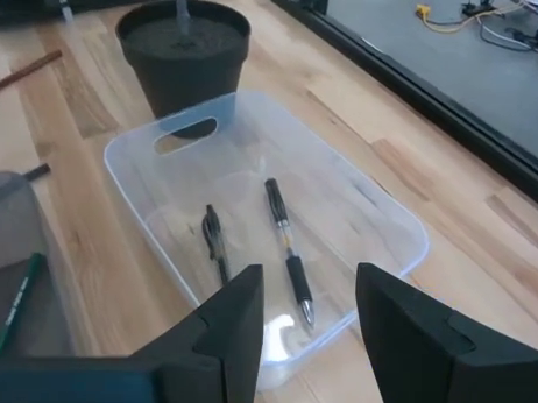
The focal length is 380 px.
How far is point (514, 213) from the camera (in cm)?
35.7
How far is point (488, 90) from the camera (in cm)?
213.3
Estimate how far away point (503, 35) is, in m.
2.548
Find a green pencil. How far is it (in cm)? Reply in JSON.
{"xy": [16, 303], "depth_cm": 25.9}
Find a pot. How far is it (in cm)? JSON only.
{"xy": [183, 47], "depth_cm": 34.1}
